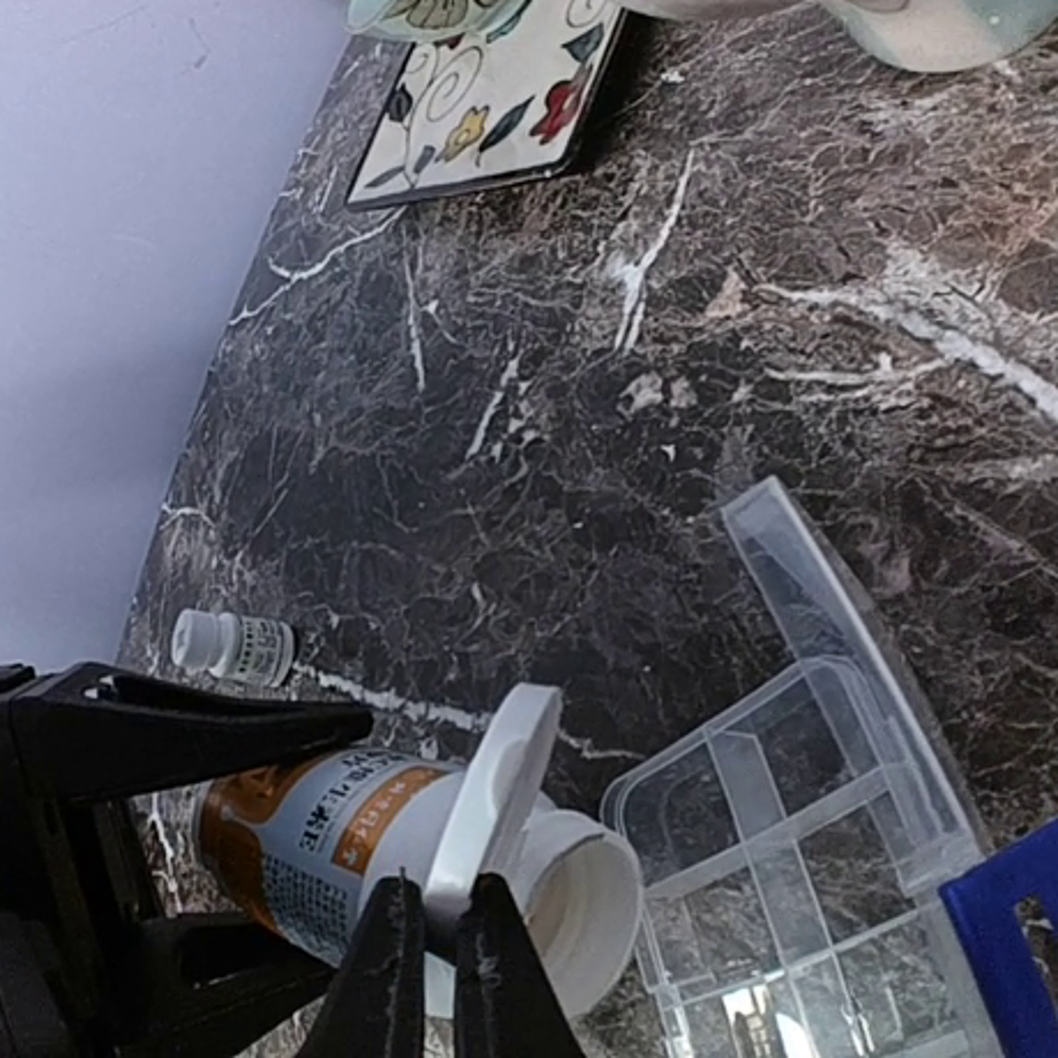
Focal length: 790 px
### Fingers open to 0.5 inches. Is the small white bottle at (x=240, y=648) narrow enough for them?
no

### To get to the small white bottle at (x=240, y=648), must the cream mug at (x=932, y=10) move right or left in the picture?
left

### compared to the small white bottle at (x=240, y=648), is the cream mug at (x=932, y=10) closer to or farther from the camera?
closer

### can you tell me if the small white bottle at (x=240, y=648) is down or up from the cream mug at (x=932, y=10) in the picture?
down

